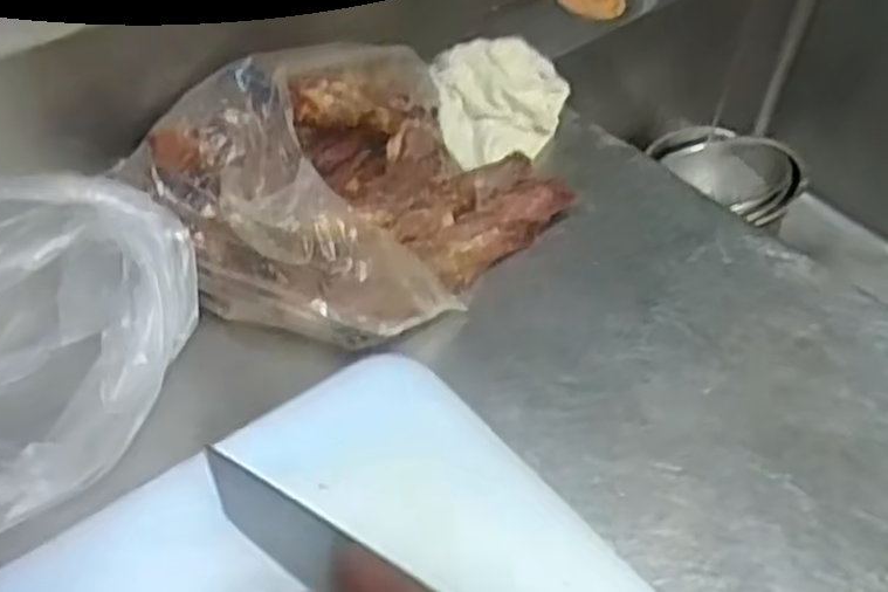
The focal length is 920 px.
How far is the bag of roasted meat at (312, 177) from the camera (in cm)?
68.8
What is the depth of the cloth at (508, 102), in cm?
84.2
